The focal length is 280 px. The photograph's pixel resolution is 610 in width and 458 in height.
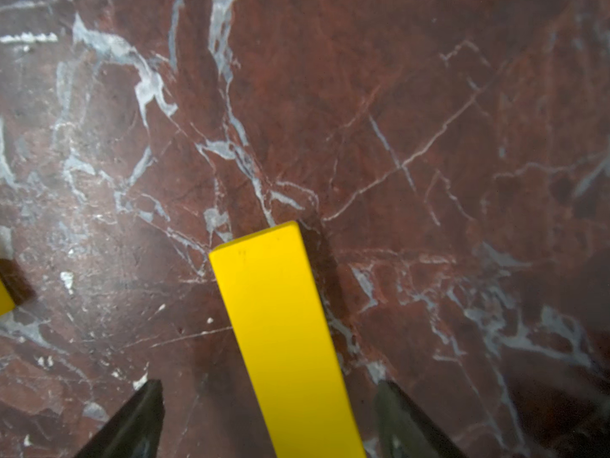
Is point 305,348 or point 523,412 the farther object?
point 523,412

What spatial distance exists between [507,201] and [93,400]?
17.2 cm

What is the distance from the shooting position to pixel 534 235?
115mm

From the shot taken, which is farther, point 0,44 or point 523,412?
point 523,412

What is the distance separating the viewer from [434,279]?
0.11m

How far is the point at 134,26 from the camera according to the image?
8.8 cm

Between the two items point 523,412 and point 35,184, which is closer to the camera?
point 35,184

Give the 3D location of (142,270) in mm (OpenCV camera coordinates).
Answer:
(-61, 15, 99)

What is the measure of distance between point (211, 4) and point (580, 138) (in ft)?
0.43

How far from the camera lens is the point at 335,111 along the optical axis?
0.329ft

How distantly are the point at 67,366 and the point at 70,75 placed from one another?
10.2 centimetres

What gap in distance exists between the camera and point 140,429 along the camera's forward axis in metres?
0.07

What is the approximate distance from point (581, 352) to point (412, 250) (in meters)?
0.08

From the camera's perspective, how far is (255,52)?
94mm

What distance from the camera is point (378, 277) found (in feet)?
0.36

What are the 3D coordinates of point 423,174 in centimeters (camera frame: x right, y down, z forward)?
(4.1, -1.8, 10.7)

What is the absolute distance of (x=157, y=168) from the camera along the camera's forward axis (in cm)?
9.5

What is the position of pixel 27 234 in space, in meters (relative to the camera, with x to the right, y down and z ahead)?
(-0.103, 0.002, 0.092)

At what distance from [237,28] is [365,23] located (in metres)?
0.04

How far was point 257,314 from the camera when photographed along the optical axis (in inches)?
3.60
